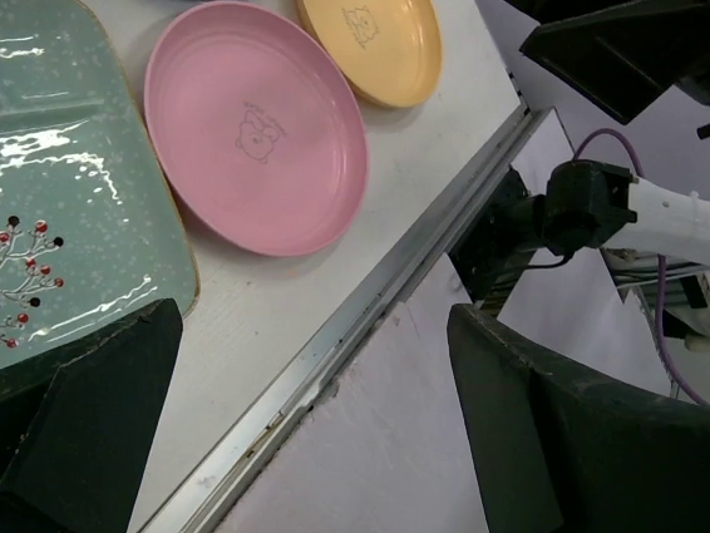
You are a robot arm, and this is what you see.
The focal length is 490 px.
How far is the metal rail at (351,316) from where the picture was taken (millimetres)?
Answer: The depth is 437 millimetres.
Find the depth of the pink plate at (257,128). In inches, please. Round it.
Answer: It's roughly 15 inches from the lens.
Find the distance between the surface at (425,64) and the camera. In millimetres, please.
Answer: 550 millimetres from the camera.
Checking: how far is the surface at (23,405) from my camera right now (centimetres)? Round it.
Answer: It's about 7 centimetres away.
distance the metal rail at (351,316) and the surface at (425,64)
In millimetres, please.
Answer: Estimated: 304 millimetres.
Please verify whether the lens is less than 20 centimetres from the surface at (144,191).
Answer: no
